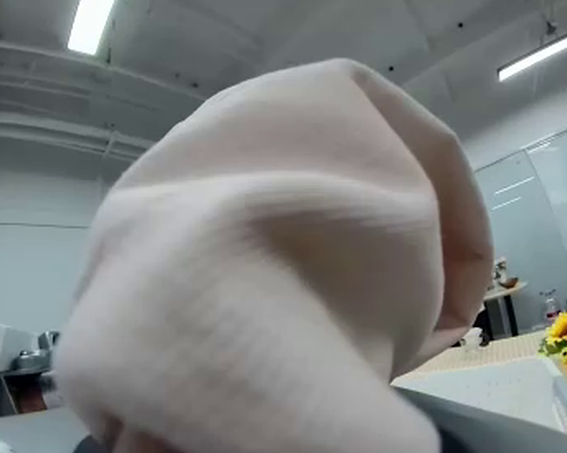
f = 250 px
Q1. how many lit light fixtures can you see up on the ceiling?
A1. two

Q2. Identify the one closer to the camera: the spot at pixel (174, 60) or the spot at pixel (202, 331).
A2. the spot at pixel (202, 331)

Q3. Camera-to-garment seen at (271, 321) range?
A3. around 0.081 metres

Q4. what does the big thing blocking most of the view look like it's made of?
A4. It looks like soft, ribbed fabric.

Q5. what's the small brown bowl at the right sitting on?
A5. It's on a table in the background.

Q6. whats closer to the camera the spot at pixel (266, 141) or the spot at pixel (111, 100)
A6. the spot at pixel (266, 141)

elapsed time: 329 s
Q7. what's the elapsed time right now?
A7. 329 s

